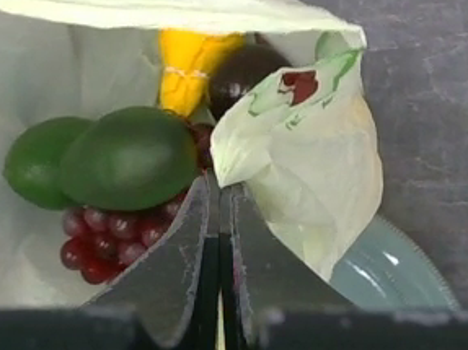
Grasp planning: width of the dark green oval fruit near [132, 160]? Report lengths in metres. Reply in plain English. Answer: About 0.058 meters across.
